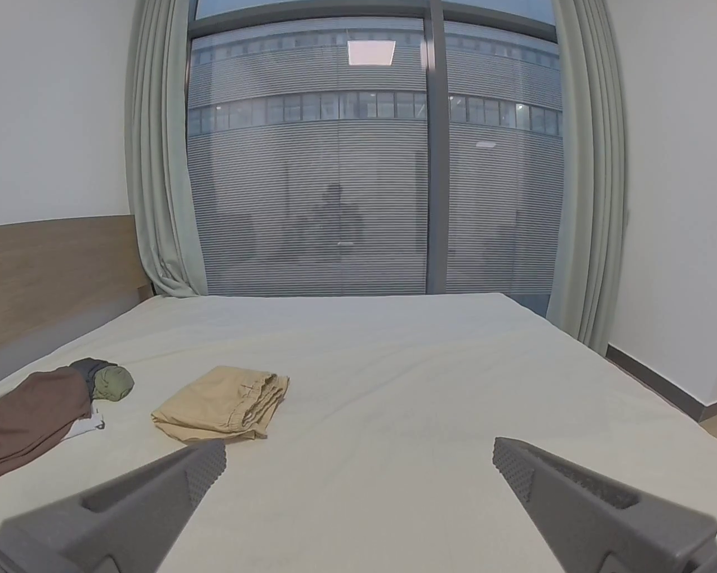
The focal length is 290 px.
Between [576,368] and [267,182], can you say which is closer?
[576,368]

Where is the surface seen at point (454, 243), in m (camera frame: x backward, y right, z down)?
(-1.474, 0.504, -0.229)

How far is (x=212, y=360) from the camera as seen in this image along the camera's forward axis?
0.779m

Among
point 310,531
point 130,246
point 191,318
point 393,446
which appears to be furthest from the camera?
point 130,246

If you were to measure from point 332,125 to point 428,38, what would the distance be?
732 mm

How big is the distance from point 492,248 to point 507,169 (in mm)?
441

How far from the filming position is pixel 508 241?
1471 mm

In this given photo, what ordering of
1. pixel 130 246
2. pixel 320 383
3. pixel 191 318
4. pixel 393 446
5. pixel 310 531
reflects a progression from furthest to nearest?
pixel 130 246 > pixel 191 318 > pixel 320 383 > pixel 393 446 > pixel 310 531

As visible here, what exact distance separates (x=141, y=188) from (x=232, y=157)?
515mm

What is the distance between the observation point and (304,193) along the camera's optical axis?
1.510 m

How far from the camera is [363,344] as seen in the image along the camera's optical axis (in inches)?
35.20

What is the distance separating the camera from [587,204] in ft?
4.060

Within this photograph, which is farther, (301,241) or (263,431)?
(301,241)

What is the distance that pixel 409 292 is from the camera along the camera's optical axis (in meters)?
1.654

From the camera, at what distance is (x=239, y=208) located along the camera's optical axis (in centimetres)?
150.9

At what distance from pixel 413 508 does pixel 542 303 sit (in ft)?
5.137

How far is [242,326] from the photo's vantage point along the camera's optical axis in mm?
1051

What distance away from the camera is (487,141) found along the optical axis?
4.497 ft

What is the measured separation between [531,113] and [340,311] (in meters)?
1.488

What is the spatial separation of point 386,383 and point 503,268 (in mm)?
1152

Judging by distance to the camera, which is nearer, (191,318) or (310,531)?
(310,531)

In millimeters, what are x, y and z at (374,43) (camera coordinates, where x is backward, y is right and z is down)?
(-1336, 89, -1352)

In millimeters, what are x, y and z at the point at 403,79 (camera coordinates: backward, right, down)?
(-1387, 248, -1136)
